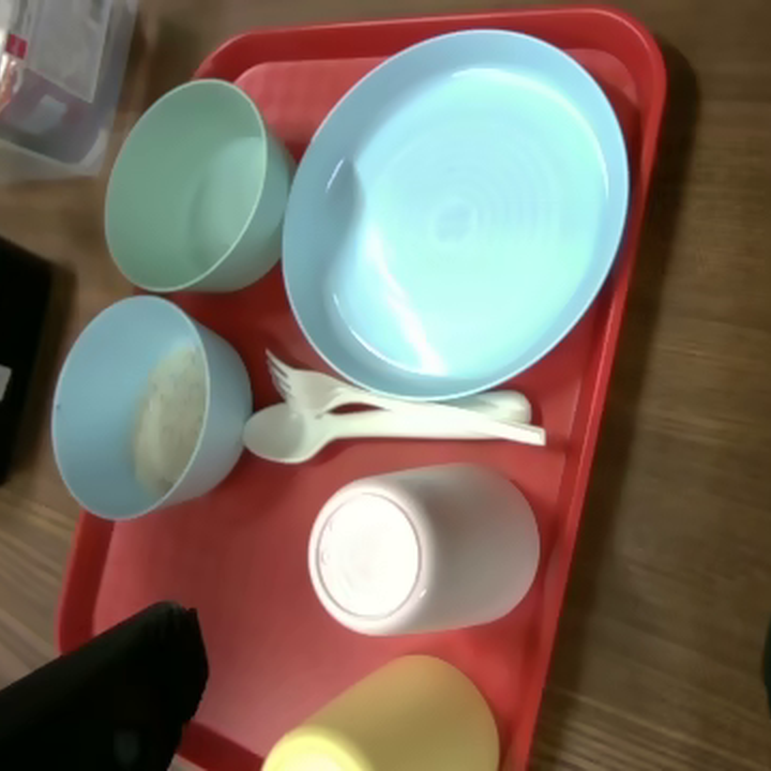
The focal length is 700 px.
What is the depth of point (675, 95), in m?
0.320
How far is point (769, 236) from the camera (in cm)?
29.4
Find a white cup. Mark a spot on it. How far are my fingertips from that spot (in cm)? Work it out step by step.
Where the fingertips would meet: pixel (482, 639), depth ≈ 9.5 cm
White cup: pixel (429, 560), depth ≈ 24.2 cm
Forward = object depth - fingertip depth = 24.2 - 9.5 = 14.7 cm
Right of the fingertips ≈ -1.9 cm
Down from the fingertips ≈ 2.7 cm
Straight-line distance = sqrt(forward^2 + right^2 + down^2) = sqrt(14.7^2 + (-1.9)^2 + 2.7^2) = 15.1 cm
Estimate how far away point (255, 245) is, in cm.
36.5
